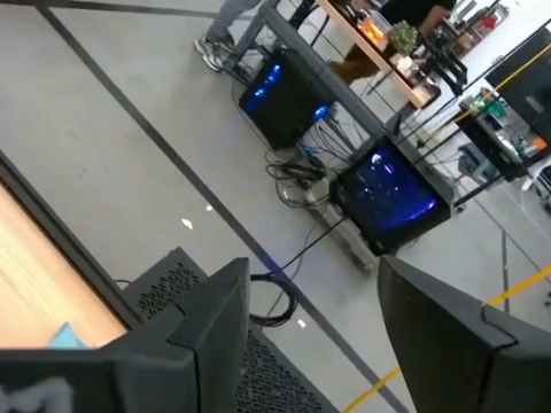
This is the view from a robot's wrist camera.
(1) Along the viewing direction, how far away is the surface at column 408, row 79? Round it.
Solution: Around 2.12 m.
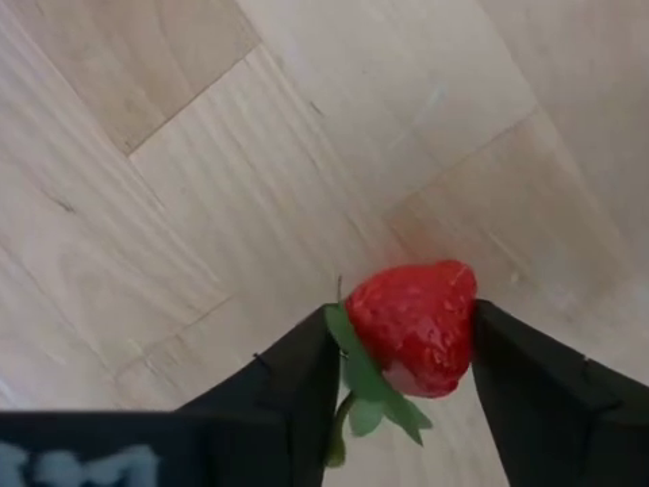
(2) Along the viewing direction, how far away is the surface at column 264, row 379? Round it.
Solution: Around 0.07 m.
